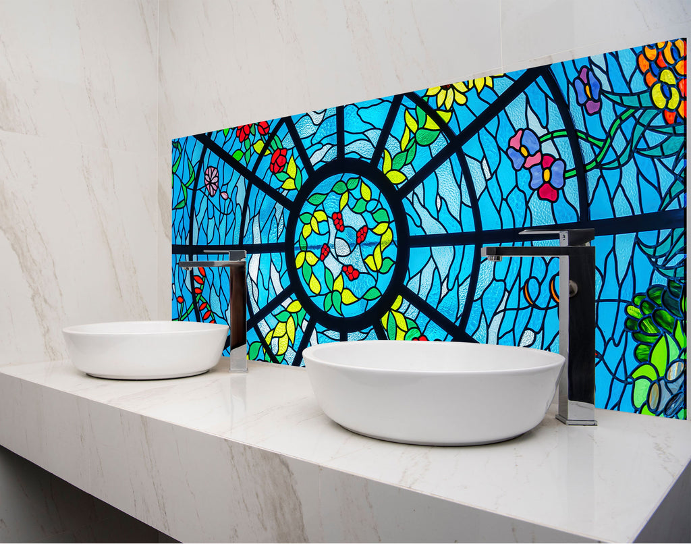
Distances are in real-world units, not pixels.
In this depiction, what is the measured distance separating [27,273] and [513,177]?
152 centimetres

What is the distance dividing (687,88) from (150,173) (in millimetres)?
1768

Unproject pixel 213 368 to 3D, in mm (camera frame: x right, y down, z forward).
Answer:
(-409, 298, 1642)

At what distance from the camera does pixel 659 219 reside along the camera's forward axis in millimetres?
1054

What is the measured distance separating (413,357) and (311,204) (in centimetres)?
61

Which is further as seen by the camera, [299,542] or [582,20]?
[582,20]

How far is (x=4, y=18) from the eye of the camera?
1.67 metres

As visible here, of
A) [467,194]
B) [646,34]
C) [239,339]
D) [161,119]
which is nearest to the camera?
[646,34]

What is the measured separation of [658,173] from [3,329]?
6.05 feet

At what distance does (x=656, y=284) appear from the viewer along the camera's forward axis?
1.05 m

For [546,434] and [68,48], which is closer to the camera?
[546,434]

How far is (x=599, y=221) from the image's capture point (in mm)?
1124

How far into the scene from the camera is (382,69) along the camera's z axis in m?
1.45

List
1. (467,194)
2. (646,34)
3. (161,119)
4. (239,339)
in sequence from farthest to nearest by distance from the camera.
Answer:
1. (161,119)
2. (239,339)
3. (467,194)
4. (646,34)

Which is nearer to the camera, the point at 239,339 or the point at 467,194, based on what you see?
the point at 467,194

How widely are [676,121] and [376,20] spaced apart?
0.81 meters

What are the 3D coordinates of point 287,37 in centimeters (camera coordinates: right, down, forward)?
(-18, -73, 166)

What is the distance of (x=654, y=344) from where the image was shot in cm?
105

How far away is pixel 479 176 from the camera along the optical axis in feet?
4.20

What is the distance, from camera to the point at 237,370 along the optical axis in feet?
5.11

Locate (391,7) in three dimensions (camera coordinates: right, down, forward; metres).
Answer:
(0.12, -0.71, 1.43)

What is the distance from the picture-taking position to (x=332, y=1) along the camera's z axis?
5.08 ft

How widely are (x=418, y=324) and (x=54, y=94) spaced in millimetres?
1457
